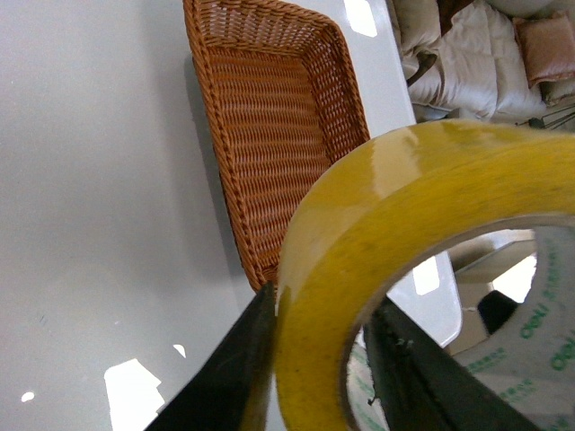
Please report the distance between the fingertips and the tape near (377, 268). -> Around 0.03 m.
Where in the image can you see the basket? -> (279, 125)
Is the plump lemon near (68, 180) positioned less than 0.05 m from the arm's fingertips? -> Plump lemon not found.
